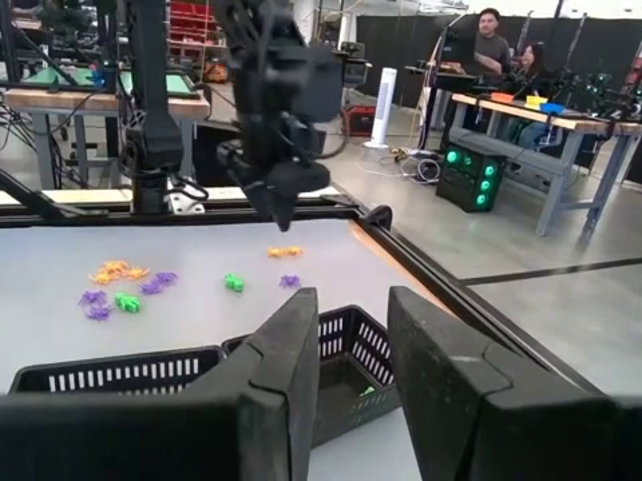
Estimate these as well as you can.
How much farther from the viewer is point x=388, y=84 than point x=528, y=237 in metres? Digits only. 1.46
